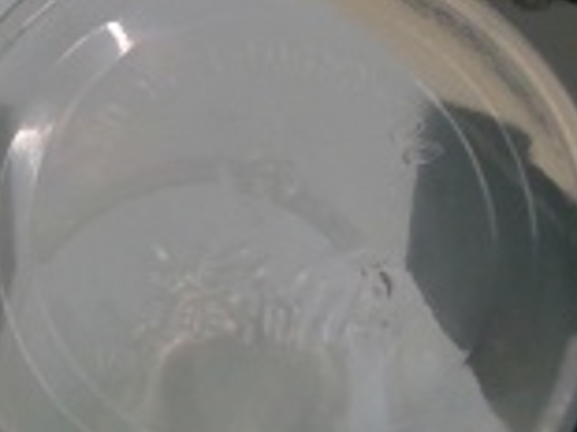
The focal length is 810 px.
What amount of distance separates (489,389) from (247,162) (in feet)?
0.107

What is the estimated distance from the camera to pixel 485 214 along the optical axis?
3.54 inches

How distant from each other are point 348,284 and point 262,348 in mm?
11

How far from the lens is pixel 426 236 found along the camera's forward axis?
9.1 centimetres

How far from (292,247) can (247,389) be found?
1.5 cm

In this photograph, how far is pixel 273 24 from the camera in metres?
0.089

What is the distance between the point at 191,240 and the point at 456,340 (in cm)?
2.9

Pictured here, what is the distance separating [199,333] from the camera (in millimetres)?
84

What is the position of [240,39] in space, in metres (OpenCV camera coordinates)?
(-0.005, -0.019, 0.088)

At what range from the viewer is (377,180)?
91mm

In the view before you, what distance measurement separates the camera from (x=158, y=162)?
0.285 feet

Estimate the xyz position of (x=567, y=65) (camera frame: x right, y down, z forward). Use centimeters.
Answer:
(42.4, -23.8, 134.2)

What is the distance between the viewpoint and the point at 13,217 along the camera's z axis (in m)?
0.081

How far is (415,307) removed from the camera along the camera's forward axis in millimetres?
89

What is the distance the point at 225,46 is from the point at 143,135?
0.013m

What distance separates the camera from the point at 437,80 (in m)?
0.091

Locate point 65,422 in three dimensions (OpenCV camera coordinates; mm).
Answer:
(-22, 20, 79)
